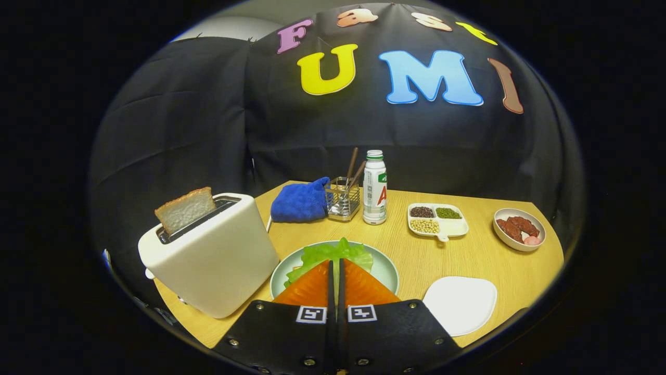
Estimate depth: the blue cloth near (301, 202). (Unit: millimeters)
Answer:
It's about 477mm away.
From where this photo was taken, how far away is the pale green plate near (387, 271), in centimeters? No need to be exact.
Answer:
The camera is 25cm from the pale green plate near (387, 271).
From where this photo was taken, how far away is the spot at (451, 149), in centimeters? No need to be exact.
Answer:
Roughly 47cm from the viewpoint.
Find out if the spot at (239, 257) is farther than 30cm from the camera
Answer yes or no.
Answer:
no
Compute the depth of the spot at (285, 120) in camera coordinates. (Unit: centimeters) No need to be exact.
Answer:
Depth: 73cm.
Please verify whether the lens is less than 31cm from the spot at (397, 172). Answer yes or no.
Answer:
no
